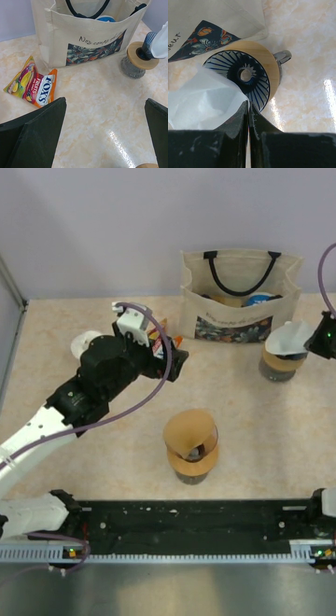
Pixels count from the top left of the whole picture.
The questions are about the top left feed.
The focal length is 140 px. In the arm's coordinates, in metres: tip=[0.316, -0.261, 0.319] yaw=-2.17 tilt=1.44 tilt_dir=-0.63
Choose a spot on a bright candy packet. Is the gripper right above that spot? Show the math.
Bright candy packet: pixel (32, 84)
Where the gripper would land: (81, 144)
Offset right in the picture ≈ -0.159 m
Offset up in the picture ≈ 0.141 m
Picture right, in the arm's axes = (cos(yaw), sin(yaw)) = (cos(-2.17), sin(-2.17)) = (-0.564, -0.826)
Picture up, in the arm's axes = (-sin(yaw), cos(yaw)) = (0.826, -0.564)
Move = offset right × picture right + offset up × picture up = -0.159 × (-0.564, -0.826) + 0.141 × (0.826, -0.564) = (0.206, 0.052) m
Target = tip + move = (0.316, -0.261) + (0.206, 0.052) = (0.522, -0.209) m
Length of the move = √(0.206² + 0.052²) = 0.212 m
Lined up (within 0.02 m)? 0.212 ≥ 0.02, so no
